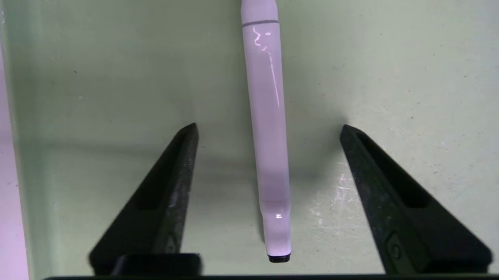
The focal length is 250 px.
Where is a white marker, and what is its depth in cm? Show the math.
Position in the image: (265, 77)
Opposite edges: (252, 131), (286, 129)
Apparent size = √((286 − 252)² + (131 − 129)²) = 34 px
Actual size ≈ 1.6 cm
Depth = focal length × actual size ÷ apparent size = 250 × 1.6 ÷ 34 = 11.8 cm
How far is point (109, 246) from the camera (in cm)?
6.3
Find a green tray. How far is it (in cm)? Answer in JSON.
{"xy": [117, 77], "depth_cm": 12.4}
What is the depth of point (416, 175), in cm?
13.3
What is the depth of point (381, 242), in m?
0.09
